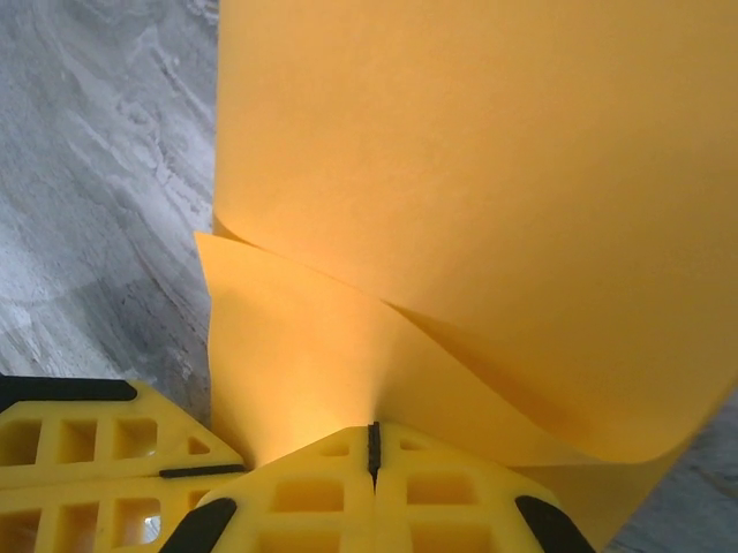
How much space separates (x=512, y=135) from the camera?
6.1 centimetres

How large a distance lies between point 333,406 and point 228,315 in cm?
3.4

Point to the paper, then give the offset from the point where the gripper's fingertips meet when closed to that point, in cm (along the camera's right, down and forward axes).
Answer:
(484, 173), offset (1.6, -5.0, -2.8)

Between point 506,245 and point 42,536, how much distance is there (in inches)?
4.39

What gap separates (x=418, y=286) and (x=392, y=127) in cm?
2.7

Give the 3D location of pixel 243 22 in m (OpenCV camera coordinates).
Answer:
(-0.023, -0.047, 0.082)

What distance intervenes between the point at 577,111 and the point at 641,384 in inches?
1.50

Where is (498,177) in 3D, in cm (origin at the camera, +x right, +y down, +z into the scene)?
(1.8, -1.4, 6.4)

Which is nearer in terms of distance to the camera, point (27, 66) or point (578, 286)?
point (578, 286)

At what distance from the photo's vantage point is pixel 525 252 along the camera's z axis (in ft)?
0.215

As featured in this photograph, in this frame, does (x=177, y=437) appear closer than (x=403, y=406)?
No

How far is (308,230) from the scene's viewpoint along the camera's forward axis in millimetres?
88

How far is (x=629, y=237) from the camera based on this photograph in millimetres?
57

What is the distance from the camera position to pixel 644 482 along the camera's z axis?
66mm

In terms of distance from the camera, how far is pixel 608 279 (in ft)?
0.197

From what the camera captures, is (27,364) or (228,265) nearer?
(228,265)

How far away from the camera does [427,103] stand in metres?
0.067

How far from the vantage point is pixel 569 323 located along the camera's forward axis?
0.213 ft
